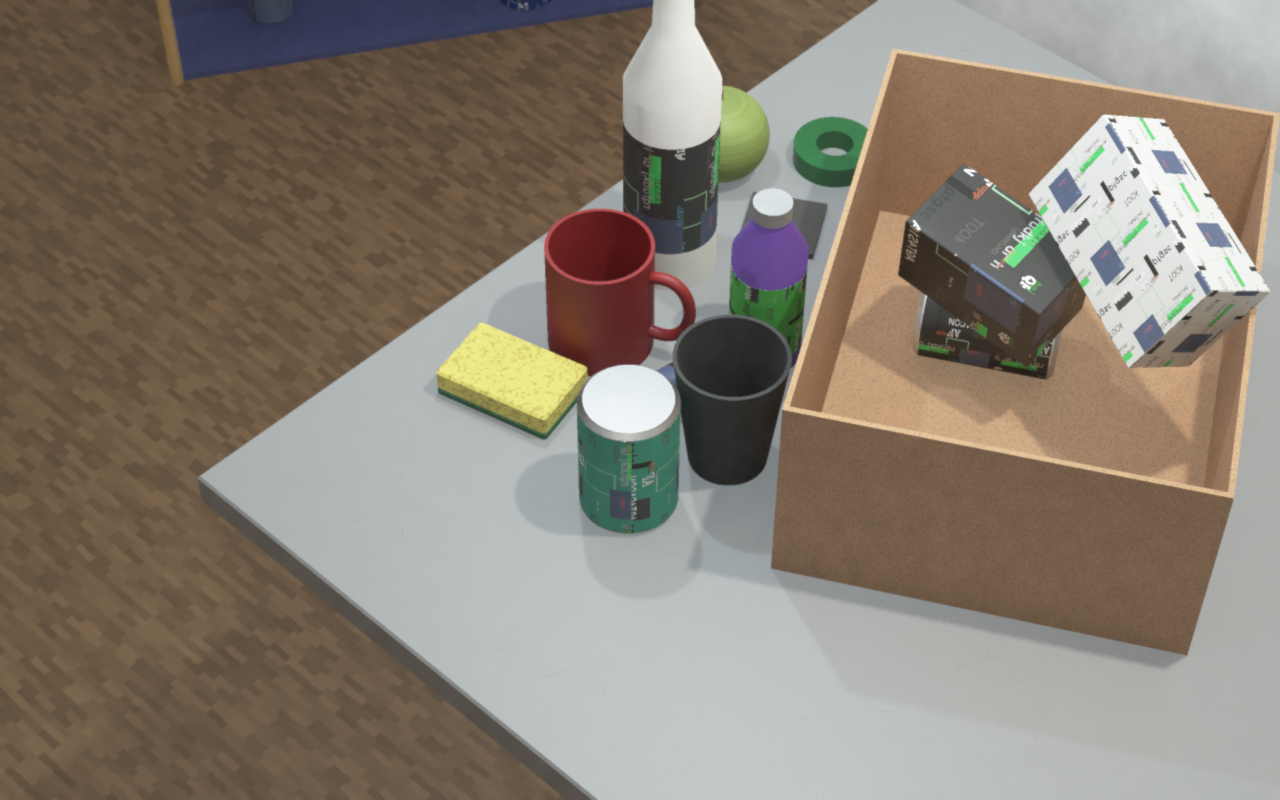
Estimate the physical length of the box at pixel (990, 265) from the picture. Use cm. Leave out the unit. Answer: 14
What length does the can at pixel (628, 448) have? Use cm. Leave out the unit. Answer: 13
If I'm looking through this camera, how far away is the cup at pixel (730, 369)? Use cm. Leave out the unit. Answer: 172
Teleop here, how wide is the can at pixel (628, 448) so I can set the jaws? Use cm. Leave out the unit. Answer: 7
